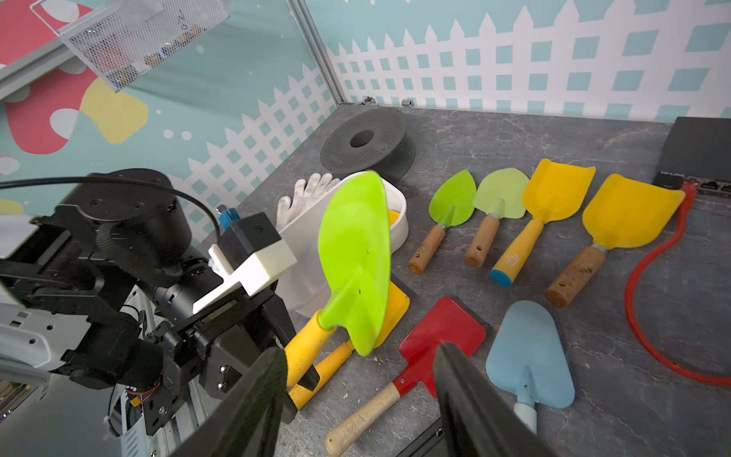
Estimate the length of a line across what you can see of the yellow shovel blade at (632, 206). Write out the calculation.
Physical size ≈ 9.1 cm
Edge pixels: (604, 247), (648, 183)
Size in the image = √((648 - 604)² + (247 - 183)²) = 78 px
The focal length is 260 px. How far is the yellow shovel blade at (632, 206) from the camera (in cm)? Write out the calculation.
Depth = focal length × physical size / size in the image = 260 × 9.1 / 78 = 30.3 cm
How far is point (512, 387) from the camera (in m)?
0.261
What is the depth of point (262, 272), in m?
0.174
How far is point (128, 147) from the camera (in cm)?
57.4
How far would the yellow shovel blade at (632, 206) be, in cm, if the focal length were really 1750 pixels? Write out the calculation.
Depth = focal length × physical size / size in the image = 1750 × 9.1 / 78 = 204.2 cm
